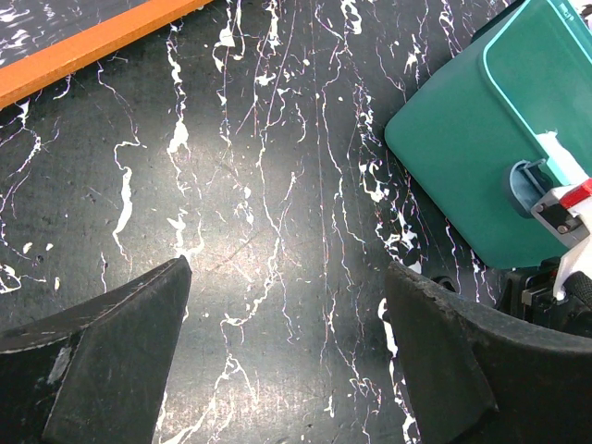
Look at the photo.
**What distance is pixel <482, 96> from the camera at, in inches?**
~10.7 in.

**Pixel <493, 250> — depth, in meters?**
~0.371 m.

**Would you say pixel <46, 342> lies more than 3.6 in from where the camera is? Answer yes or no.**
No.

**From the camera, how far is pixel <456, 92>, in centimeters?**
~28.7 cm.

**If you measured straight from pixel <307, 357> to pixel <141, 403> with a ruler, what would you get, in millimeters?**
~199 mm.

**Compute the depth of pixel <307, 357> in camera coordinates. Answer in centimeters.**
~28.8 cm.

